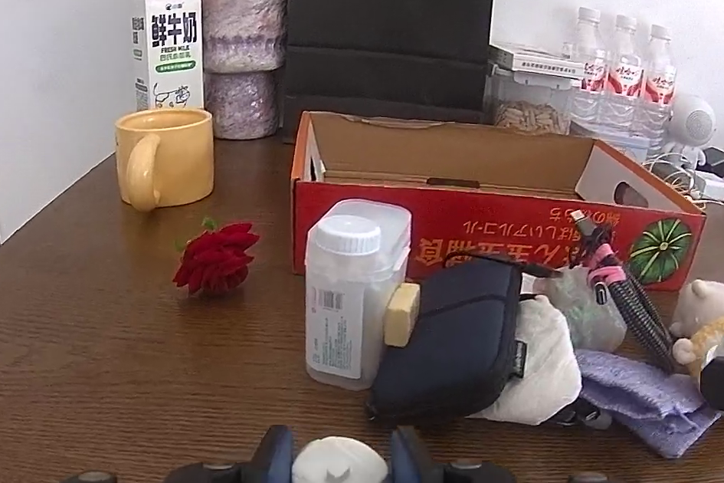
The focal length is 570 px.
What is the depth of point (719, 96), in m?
0.756
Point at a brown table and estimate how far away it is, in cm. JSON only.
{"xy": [41, 355], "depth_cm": 31.0}
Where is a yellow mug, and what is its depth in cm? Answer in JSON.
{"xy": [165, 157], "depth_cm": 48.7}
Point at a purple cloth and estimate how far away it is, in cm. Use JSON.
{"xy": [643, 393], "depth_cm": 24.5}
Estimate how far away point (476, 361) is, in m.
0.255
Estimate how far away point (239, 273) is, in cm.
37.3
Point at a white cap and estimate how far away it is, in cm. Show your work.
Position in the image: (347, 234)
Endpoints: (315, 234), (381, 234)
Span in pixels = 381 - 315 = 66 px
Physical span: about 3.0 cm
Distance = focal length * physical span / span in pixels = 570 * 3.0 / 66 = 25.9 cm
